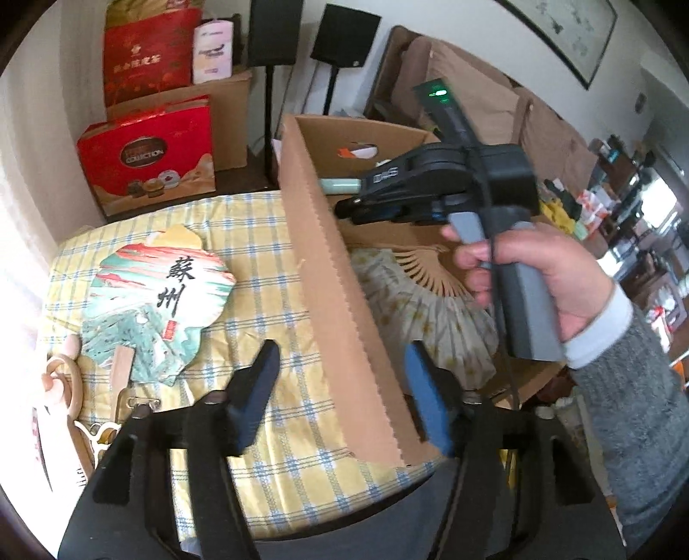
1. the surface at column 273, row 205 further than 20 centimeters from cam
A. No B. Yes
B.
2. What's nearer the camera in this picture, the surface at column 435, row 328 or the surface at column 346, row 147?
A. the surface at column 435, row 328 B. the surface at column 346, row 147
A.
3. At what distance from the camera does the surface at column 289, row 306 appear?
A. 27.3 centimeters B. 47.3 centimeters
A.
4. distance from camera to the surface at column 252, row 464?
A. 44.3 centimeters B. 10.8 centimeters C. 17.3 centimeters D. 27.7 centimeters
C.
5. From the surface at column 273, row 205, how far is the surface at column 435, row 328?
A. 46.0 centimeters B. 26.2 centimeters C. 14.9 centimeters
B.
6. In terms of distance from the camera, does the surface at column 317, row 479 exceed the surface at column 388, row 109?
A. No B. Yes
A.
